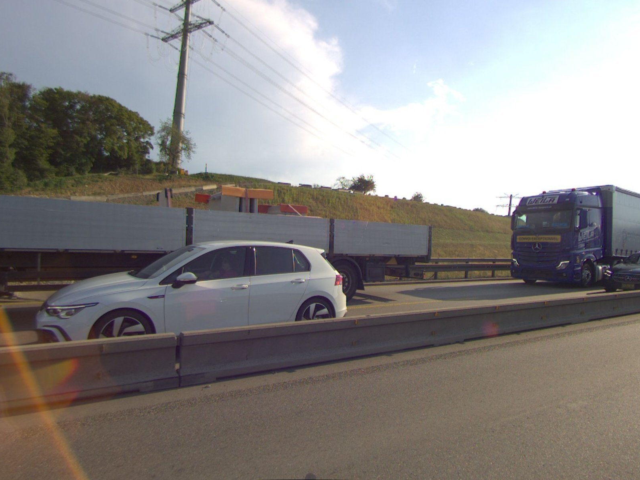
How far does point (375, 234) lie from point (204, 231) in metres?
4.46

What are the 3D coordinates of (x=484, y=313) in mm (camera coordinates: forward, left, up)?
(6715, -2756, -1192)

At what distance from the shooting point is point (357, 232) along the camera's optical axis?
9.87 metres

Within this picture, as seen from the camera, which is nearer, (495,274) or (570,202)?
(570,202)

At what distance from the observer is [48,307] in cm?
775

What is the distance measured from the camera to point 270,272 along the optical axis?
17.8ft

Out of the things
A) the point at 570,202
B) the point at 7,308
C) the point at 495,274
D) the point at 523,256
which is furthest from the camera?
the point at 495,274

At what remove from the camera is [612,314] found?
893 cm

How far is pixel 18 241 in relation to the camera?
20.1ft

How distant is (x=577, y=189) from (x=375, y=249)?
1059cm

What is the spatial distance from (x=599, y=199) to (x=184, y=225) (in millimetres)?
17191

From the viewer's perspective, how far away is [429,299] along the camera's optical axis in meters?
10.4

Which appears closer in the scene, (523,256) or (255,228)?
(255,228)

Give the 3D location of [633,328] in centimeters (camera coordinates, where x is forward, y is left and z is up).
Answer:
(749, -581, -158)

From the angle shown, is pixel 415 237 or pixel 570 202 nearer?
pixel 415 237

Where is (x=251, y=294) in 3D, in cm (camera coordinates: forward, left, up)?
(527, 94, -71)

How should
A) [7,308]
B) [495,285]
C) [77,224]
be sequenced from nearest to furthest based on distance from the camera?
[77,224]
[7,308]
[495,285]

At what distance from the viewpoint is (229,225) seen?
8.06 metres

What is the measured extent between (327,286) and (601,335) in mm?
4710

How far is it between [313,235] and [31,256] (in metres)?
5.47

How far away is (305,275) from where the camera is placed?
230 inches

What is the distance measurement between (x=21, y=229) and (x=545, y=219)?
1882cm

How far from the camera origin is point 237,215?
26.7ft
